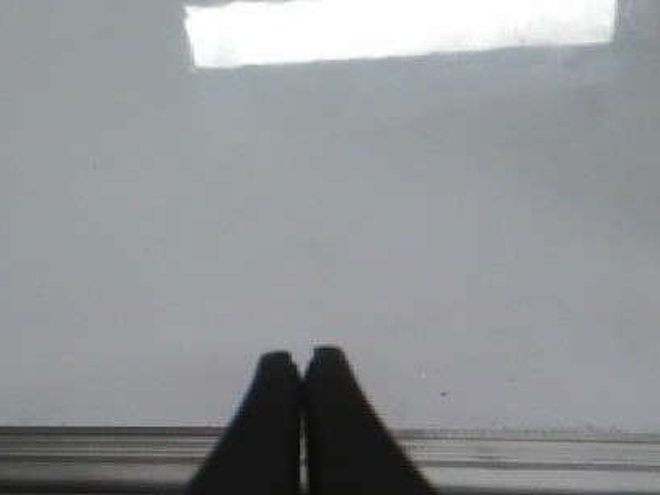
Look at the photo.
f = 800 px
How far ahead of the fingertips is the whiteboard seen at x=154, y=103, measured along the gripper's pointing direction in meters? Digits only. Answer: 0.196
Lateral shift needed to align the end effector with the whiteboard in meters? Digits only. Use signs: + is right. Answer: -0.054
